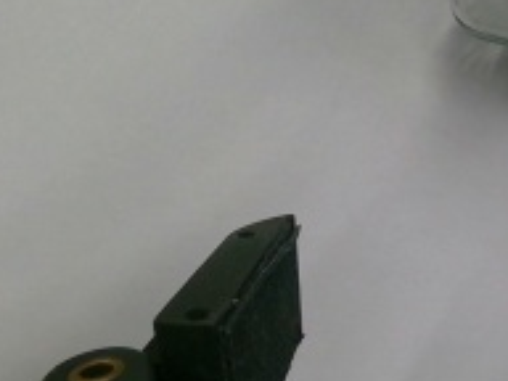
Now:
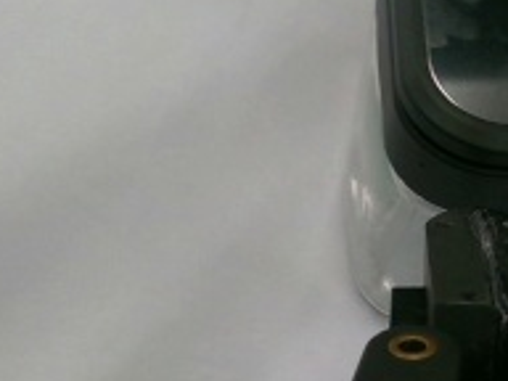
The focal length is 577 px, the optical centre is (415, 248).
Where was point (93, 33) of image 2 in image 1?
[226, 114]
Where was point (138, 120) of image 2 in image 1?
[267, 185]
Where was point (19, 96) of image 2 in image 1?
[174, 168]
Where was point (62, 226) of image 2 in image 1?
hidden
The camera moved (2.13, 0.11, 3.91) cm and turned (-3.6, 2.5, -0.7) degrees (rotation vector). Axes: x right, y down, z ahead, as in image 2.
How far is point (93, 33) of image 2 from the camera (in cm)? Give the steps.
Same point in image 1: (226, 114)
Lens distortion: small
Corrected for the turn = (226, 114) rotated by (3.6, -2.5, 0.7) degrees = (196, 70)
Disparity in x = 196 - 93 = 103 px
Pixels from centre = 196 - 415 = -219 px
Depth = (focal length · move right - pixels from centre · move ahead) / disparity = (577 · 2.13 - (-219) · 3.91) / 103 = (1229.01 - (-856.29)) / 103 = 2085.3 / 103 = 20.2 cm
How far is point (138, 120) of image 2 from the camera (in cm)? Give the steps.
Same point in image 1: (267, 185)
Lens distortion: small
Corrected for the turn = (267, 185) rotated by (3.6, -2.5, 0.7) degrees = (239, 145)
Disparity in x = 239 - 138 = 101 px
Pixels from centre = 239 - 415 = -176 px
Depth = (focal length · move right - pixels from centre · move ahead) / disparity = (577 · 2.13 - (-176) · 3.91) / 101 = (1229.01 - (-688.16)) / 101 = 1917.17 / 101 = 19.0 cm
